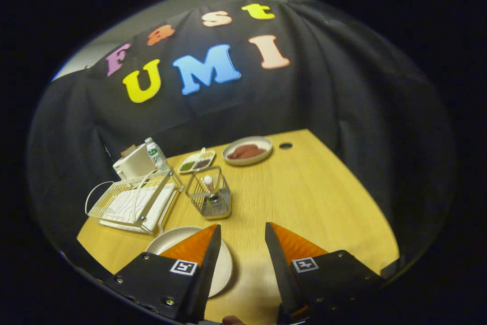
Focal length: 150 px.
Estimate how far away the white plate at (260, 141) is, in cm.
59.7
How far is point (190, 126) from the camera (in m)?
0.76
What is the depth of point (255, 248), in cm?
22.5
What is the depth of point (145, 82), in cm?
58.9
